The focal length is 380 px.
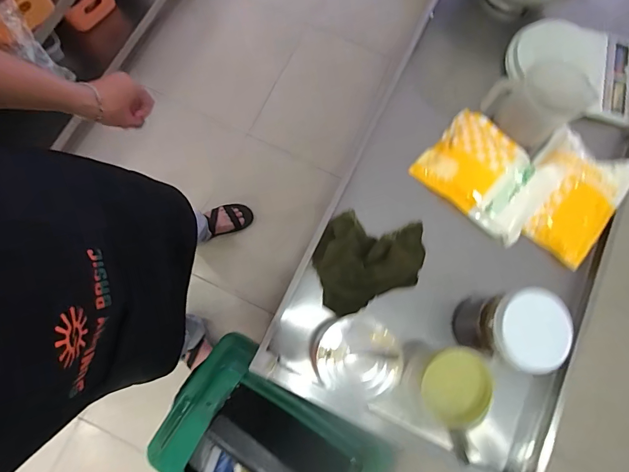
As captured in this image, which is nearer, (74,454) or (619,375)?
(74,454)

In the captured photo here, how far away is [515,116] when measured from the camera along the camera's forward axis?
57.8 cm

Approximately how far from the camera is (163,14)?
1.56 metres

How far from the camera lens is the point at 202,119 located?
1.63 metres

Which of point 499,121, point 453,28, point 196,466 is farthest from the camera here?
point 453,28

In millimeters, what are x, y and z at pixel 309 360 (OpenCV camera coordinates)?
(-7, 164, 506)

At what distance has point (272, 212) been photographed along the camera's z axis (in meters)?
1.55

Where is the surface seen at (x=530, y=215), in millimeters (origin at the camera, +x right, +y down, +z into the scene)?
(321, -31, 571)

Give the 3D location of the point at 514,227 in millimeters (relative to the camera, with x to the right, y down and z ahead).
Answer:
(300, -13, 575)

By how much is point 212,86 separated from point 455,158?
1.34 meters

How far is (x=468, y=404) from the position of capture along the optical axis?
41.2 centimetres

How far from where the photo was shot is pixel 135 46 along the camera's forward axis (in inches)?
60.85

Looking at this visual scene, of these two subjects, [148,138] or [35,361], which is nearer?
[35,361]

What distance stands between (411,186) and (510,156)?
54.7 cm

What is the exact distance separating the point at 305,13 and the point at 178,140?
785mm

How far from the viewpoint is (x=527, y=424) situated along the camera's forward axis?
55.2 centimetres

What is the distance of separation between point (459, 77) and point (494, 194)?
479mm

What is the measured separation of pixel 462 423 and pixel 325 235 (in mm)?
283

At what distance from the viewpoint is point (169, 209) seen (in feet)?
2.24

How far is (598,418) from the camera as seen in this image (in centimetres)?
141.3

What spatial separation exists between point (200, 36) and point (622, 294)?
207.0cm

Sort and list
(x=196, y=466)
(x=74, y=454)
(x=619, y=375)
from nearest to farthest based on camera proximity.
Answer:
(x=196, y=466) → (x=74, y=454) → (x=619, y=375)

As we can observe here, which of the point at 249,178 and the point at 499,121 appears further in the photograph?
the point at 249,178
